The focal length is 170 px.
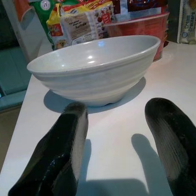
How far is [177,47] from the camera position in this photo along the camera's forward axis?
0.40 meters

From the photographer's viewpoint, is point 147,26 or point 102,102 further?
point 147,26

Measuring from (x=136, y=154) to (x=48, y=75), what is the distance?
10.2cm

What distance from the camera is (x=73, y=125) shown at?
0.251ft

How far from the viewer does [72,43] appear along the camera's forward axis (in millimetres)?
356

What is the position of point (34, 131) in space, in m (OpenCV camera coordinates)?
(-0.073, 0.039, 0.194)

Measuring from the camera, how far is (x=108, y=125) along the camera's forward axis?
0.17 metres

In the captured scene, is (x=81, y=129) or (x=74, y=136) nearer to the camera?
(x=74, y=136)

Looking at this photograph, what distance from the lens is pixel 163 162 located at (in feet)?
0.30

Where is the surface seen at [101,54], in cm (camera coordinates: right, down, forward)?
(0.5, -7.3, 27.8)

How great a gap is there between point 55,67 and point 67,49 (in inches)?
1.83

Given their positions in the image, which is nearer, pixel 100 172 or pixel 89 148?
pixel 100 172

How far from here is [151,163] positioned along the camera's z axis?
0.12 m

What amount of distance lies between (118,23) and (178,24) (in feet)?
0.71

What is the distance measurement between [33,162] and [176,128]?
0.06 metres

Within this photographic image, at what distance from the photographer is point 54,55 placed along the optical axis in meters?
0.26

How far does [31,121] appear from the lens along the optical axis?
0.22 meters
